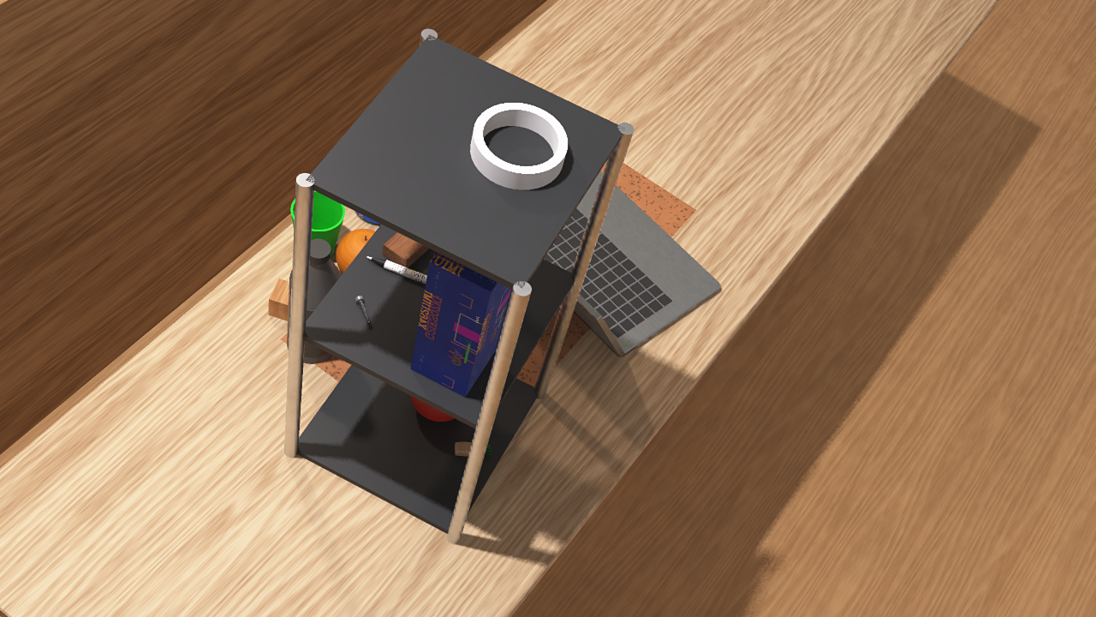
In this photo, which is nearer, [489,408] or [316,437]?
[489,408]

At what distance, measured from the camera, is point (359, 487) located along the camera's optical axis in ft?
5.473

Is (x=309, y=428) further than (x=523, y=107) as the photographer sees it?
Yes

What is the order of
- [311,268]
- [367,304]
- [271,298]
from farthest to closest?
[271,298] > [311,268] > [367,304]

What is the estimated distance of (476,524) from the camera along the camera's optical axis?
166.8cm

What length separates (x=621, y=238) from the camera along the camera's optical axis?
6.459ft

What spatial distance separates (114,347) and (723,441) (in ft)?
3.720

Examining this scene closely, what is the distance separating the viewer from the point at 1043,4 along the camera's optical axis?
353.9 centimetres

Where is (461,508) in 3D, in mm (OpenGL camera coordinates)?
(-101, -235, -1572)

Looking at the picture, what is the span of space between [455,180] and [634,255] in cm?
68.8

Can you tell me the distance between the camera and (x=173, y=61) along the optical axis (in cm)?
202.8

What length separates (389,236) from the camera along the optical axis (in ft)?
5.160

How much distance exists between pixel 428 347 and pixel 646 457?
1.140 m

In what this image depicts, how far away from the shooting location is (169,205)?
2.261 metres

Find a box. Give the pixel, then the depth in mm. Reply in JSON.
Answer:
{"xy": [457, 324], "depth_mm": 1369}

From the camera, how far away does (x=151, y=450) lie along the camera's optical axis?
164.7cm

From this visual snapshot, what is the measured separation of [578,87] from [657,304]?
44.3 cm

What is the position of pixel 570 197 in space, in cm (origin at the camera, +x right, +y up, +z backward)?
(2.2, 10.9, -131.6)
